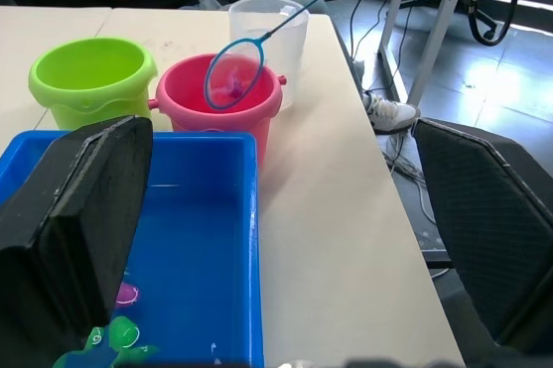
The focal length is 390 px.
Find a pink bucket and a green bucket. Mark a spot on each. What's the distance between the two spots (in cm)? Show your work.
Pink bucket: at (180, 99), depth ≈ 37.8 cm
Green bucket: at (78, 81), depth ≈ 40.9 cm
Gap across the image ≈ 11.6 cm
Depth gap = 40.9 − 37.8 = 3.1 cm
Distance = √(gap across the image² + depth gap²) = √(11.6² + 3.1²) = 12.0 cm
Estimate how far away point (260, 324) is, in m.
0.209
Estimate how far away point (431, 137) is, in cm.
9.3
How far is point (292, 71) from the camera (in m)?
0.444
